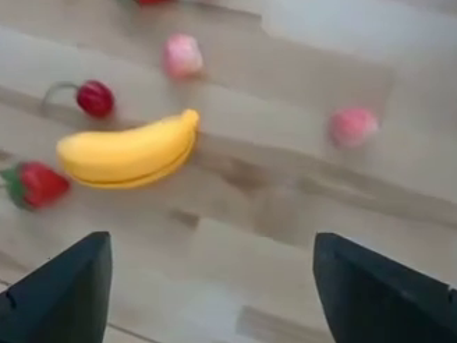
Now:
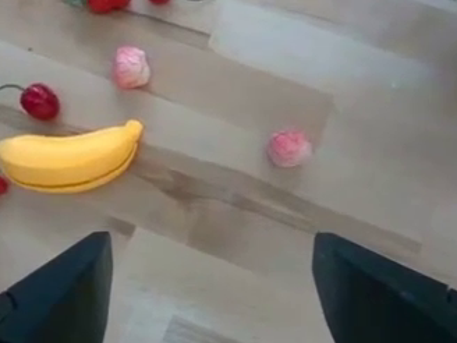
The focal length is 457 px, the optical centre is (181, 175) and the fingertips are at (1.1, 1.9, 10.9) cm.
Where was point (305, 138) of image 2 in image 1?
[368, 114]
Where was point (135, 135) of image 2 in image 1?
[192, 125]
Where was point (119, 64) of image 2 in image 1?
[171, 54]
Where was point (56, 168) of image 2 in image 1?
[115, 163]
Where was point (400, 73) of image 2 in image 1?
out of view
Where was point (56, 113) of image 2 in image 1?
[111, 108]
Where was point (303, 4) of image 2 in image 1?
out of view
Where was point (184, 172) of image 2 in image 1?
[244, 158]
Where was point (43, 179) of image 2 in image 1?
[104, 175]
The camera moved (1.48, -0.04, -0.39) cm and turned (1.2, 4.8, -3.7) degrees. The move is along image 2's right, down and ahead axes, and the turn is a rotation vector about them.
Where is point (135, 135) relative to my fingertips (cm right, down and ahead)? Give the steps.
In image 1: (192, 125)
Lens distortion: small
Corrected for the turn = (192, 125) rotated by (-1.2, -4.8, 3.7) degrees = (157, 134)
Shift in x = 157 − 135 = 22 px
Pixels from centre = 157 − 181 = -24 px
Depth = (focal length × move right − pixels from centre × move ahead) ÷ shift = (457 × 1.48 − (-24) × (-0.39)) ÷ 22 = (676.36 − 9.36) ÷ 22 = 667 ÷ 22 = 30.3 cm
Right of the camera = (x − centre x) × depth ÷ focal length = (135 − 181) × 30.3 ÷ 457 = -3.0 cm
Down from the camera = (y − centre y) × depth ÷ focal length = (135 − 175) × 30.3 ÷ 457 = -2.7 cm
Offset = (right, down, depth) − fingertips = (-3.0, -2.7, 30.3) − (1.1, 1.9, 10.9) = (-4.1, -4.6, 19.4) cm
Is that point where the fingertips would close? no
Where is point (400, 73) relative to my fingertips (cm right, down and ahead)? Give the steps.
In image 1: out of view, so can't triangulate
Estimated depth ≈ 31.2 cm
Right of the camera ≈ 15.1 cm
Down from the camera ≈ -7.0 cm
Offset = (right, down, depth) − fingertips = (15.1, -7.0, 31.2) − (1.1, 1.9, 10.9) = (14.0, -8.9, 20.3) cm
Is that point where the fingertips would close? no
